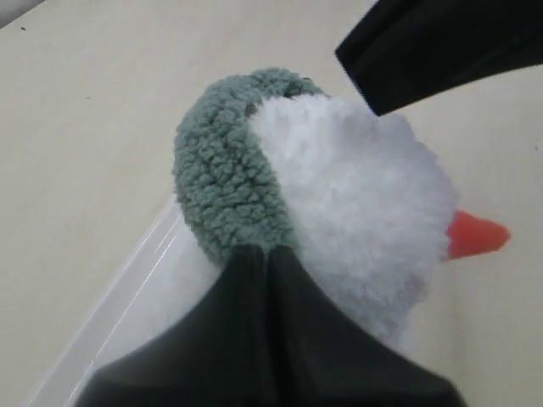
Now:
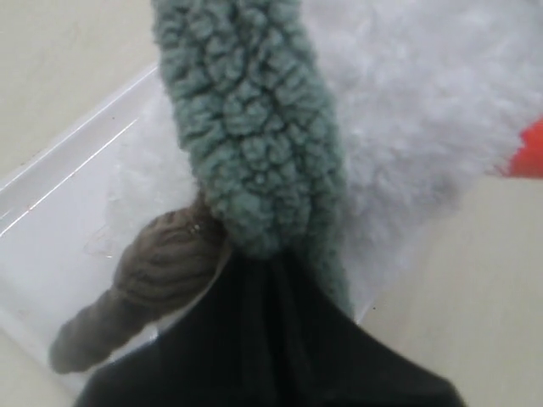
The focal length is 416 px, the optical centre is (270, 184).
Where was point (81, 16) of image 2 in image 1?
[65, 201]
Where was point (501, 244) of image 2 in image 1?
[476, 293]
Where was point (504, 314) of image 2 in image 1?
[503, 354]
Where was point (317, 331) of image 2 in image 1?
on the gripper
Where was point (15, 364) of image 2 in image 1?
out of view
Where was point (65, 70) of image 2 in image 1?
[61, 252]
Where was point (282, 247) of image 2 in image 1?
moved
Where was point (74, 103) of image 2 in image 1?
[76, 279]
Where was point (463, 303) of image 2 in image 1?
[466, 356]
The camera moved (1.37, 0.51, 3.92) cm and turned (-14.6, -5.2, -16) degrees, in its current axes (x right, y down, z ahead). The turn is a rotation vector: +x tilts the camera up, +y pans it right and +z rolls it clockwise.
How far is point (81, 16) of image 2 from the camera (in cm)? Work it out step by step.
In image 1: (65, 201)
Lens distortion: small
With the camera's turn undone = (65, 201) rotated by (14.6, 5.2, 16) degrees = (121, 44)
Shift in x = 121 - 81 = 40 px
Pixels from centre = 121 - 270 = -149 px
Depth = (focal length · move right - pixels from centre · move ahead) / shift = (416 · 1.37 - (-149) · 3.92) / 40 = (569.92 - (-584.08)) / 40 = 1154 / 40 = 28.9 cm
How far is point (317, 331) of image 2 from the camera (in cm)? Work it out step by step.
In image 1: it moves with the camera, so can't triangulate
Depth by eye ≈ 7.2 cm
